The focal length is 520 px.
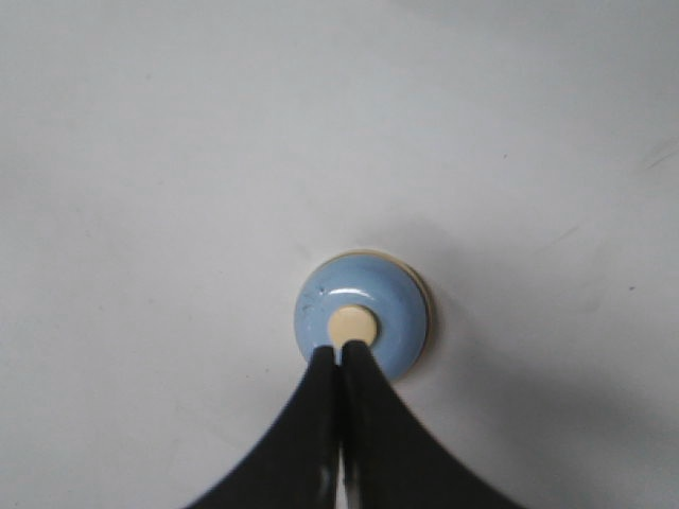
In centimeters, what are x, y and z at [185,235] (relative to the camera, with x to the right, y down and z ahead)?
(-7.5, -0.3, 26.2)

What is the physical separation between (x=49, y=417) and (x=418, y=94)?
0.24m

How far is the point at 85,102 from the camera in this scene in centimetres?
26.9

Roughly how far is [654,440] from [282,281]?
0.18 meters

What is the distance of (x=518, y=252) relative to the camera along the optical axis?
9.48 inches

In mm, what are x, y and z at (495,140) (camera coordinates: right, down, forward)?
(74, -47, 242)

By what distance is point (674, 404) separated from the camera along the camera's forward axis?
232mm

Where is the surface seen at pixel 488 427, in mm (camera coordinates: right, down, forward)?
(70, 85, 242)

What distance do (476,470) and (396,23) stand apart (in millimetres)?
211

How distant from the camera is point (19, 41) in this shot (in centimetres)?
27.3

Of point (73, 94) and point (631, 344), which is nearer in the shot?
point (631, 344)

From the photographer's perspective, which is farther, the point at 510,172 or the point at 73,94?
the point at 73,94

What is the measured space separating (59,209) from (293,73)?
0.14 metres

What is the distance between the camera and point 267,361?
255mm

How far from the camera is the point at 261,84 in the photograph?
0.26 m

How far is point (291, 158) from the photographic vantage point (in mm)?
255

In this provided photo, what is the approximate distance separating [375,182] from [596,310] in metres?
0.12

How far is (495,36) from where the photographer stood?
242 millimetres

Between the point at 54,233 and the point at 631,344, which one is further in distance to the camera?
the point at 54,233

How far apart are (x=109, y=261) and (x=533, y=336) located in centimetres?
20.9

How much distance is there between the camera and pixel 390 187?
0.816 ft
